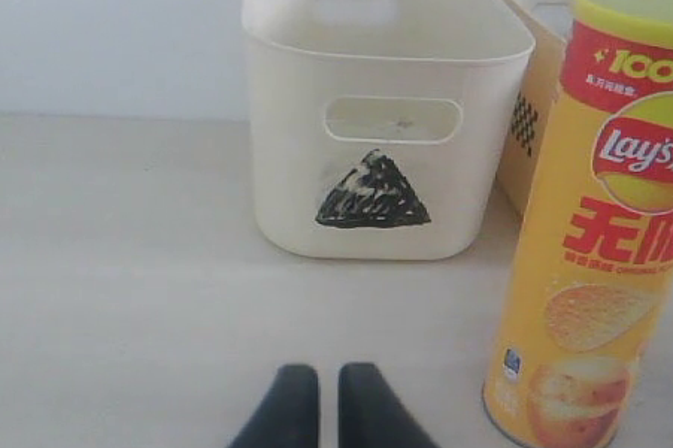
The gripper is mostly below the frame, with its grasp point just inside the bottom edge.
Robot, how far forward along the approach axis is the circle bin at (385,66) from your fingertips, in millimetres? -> 292 mm
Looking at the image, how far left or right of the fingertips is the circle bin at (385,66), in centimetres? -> right: 2.7 cm
